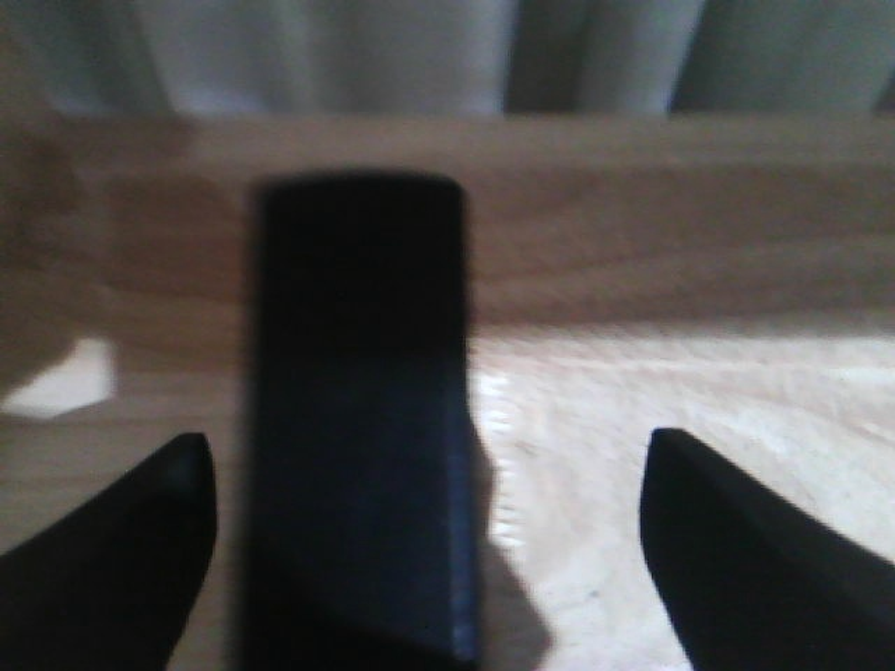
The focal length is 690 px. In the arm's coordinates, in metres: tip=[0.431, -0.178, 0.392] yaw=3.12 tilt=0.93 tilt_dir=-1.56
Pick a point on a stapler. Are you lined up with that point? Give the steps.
Stapler: at (357, 421)
Where the gripper would land if lowered straight down: (429, 483)
Gap right in the picture: about -0.012 m
Gap up in the picture: about 0.010 m
Picture right, in the arm's axes = (cos(yaw), sin(yaw)) = (cos(3.12), sin(3.12)) = (-1.000, 0.022)
Picture up, in the arm's axes = (-sin(yaw), cos(yaw)) = (-0.022, -1.000)
Move = gap right * picture right + gap up * picture up = -0.012 * (-1.000, 0.022) + 0.010 * (-0.022, -1.000) = (0.012, -0.010) m
Goal = tip + move = (0.431, -0.178) + (0.012, -0.010) = (0.443, -0.188) m
Distance to move = sqrt(0.012^2 + (-0.010)^2) = 0.016 m
Lined up (within 0.02 m)? 0.016 < 0.02, so yes
